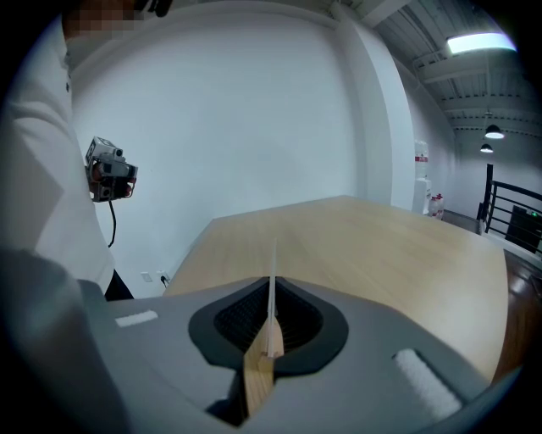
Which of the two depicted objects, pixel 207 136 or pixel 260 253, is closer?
pixel 260 253

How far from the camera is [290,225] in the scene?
0.540m

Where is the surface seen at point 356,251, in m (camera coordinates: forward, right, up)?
(0.303, 0.231, -0.097)

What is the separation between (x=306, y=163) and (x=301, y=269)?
760mm

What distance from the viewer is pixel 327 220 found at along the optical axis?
524mm

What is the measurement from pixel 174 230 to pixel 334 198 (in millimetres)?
1168

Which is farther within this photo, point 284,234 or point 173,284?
point 284,234

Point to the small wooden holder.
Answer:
(258,373)

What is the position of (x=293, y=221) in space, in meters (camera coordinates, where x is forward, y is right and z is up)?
(0.569, 0.097, -0.028)

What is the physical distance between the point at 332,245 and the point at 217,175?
2.395 ft

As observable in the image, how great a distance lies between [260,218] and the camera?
2.215 feet

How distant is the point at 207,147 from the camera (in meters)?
0.677

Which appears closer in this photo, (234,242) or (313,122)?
(234,242)

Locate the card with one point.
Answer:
(271, 271)

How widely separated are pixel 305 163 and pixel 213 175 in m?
0.611

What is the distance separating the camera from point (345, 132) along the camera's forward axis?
2.721ft

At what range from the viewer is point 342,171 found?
91.5 centimetres

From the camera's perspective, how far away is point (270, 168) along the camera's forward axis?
79.6 centimetres

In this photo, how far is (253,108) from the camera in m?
0.665
